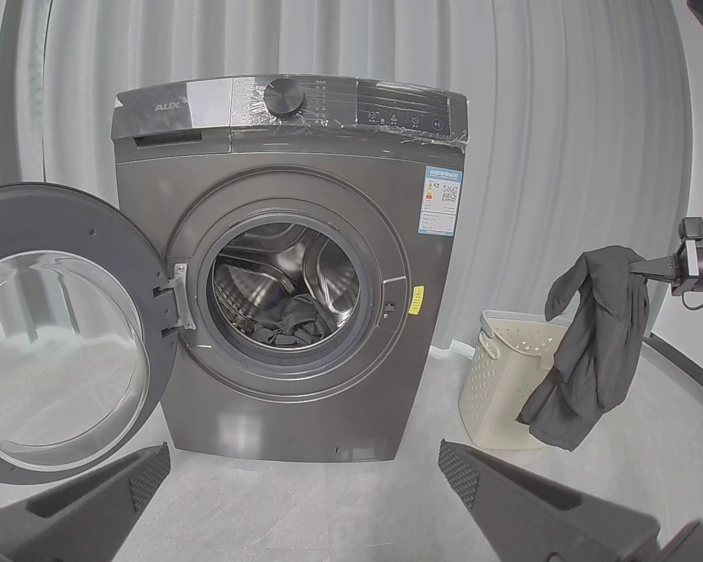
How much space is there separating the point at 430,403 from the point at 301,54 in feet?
4.188

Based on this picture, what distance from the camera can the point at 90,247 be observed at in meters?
0.287

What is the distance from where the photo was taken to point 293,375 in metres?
0.555

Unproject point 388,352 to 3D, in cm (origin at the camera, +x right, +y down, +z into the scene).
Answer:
(7.5, 14.2, 56.3)

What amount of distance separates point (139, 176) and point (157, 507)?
0.716 meters

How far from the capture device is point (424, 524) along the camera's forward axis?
0.533m

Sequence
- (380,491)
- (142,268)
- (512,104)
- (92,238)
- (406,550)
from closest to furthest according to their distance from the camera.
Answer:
(92,238), (142,268), (406,550), (380,491), (512,104)

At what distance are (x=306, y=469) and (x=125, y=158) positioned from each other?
31.65 inches

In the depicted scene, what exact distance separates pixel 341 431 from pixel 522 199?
111.6 cm

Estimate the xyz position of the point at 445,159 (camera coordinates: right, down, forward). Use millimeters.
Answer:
(158, -199, 453)

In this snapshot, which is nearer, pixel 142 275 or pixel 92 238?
pixel 92 238

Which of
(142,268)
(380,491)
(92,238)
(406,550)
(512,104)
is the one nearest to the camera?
(92,238)

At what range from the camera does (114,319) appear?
333mm

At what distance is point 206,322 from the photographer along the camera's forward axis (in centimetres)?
49.2

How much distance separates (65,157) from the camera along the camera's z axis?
2.392 feet

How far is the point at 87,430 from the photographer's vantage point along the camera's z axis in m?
0.297

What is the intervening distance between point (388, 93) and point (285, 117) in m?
0.164

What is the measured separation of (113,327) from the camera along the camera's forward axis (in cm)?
33.2

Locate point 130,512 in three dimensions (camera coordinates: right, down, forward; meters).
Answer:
(-0.063, 0.069, 0.052)

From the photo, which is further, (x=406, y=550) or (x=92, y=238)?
(x=406, y=550)

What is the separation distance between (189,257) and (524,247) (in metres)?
1.305

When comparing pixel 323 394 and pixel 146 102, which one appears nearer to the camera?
pixel 146 102

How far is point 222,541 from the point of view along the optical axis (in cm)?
41.6
